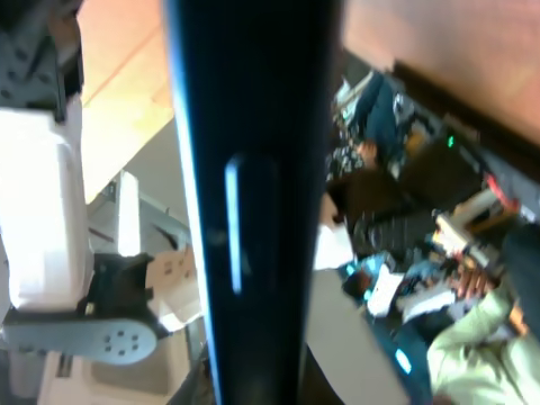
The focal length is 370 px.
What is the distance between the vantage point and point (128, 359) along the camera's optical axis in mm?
342

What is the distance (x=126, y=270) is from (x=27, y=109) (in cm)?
18.6

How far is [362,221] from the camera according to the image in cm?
32.0

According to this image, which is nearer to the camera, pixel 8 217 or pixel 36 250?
pixel 8 217

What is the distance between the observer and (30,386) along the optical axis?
233.3 cm

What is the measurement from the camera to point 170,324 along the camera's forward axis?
345 mm

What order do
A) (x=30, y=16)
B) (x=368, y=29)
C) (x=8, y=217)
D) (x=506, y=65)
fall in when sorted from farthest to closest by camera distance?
(x=368, y=29)
(x=8, y=217)
(x=506, y=65)
(x=30, y=16)

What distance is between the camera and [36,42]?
0.200 meters

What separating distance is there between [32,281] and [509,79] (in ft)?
1.273

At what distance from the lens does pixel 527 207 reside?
31.6 centimetres

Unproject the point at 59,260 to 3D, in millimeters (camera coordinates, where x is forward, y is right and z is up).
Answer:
(290, -169, -46)

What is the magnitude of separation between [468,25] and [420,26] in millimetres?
68

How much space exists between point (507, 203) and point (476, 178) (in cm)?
4.3

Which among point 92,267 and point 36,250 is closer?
point 36,250

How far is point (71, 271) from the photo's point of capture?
299 millimetres

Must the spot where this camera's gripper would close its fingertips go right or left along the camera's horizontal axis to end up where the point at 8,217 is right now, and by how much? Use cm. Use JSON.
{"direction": "left", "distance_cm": 18.8}

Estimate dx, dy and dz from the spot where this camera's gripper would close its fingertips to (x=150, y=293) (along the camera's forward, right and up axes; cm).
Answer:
(24.0, -11.0, -4.9)

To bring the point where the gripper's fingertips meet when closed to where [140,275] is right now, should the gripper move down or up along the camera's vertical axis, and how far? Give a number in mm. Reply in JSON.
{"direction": "down", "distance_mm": 37}

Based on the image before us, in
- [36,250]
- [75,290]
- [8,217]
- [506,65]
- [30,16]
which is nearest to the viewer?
[30,16]

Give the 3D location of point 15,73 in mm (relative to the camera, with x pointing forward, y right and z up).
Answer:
(206, -146, 74)

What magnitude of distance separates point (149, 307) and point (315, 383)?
303mm

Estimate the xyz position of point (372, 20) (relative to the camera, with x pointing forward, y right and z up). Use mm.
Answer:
(390, 110, 195)

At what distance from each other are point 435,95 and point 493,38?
16.5cm

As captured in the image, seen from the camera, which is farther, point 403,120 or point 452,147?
point 403,120

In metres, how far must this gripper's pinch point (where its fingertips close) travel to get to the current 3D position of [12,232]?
0.258

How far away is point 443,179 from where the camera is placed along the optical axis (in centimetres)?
33.0

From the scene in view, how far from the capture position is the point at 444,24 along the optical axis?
0.871ft
